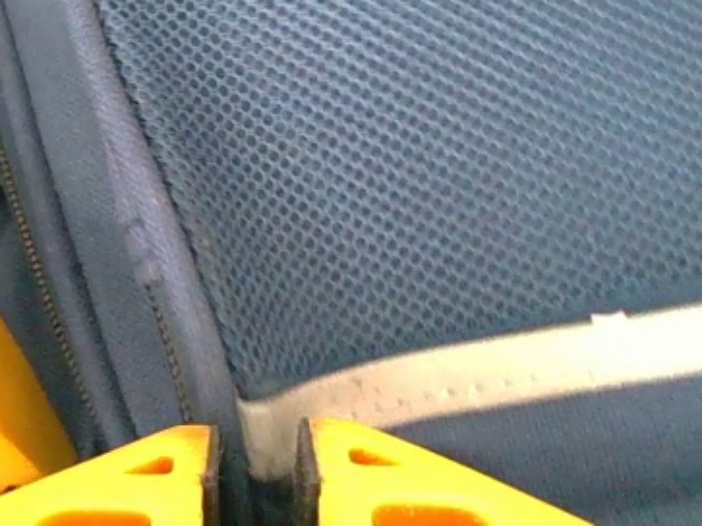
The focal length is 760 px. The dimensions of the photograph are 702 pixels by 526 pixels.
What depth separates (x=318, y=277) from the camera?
115 mm

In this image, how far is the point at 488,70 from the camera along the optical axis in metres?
0.113

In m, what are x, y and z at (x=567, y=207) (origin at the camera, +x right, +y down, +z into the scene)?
(0.030, -0.008, 0.112)

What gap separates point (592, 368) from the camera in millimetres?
112

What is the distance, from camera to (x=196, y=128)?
11.6cm

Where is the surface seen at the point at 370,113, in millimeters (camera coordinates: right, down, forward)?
(3, -23, 114)

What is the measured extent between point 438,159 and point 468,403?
0.035m

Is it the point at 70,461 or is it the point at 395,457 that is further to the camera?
the point at 70,461

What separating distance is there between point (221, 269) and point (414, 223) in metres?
0.030

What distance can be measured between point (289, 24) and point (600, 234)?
0.181 ft

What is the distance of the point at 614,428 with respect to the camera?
0.115 meters

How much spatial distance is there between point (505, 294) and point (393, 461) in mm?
37

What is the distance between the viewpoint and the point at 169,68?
0.116m

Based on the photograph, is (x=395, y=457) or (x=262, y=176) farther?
(x=262, y=176)

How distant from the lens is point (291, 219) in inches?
4.57

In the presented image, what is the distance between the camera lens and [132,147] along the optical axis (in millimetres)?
113

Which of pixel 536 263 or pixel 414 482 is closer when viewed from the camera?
pixel 414 482

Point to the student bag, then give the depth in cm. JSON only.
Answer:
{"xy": [476, 55], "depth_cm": 11.4}
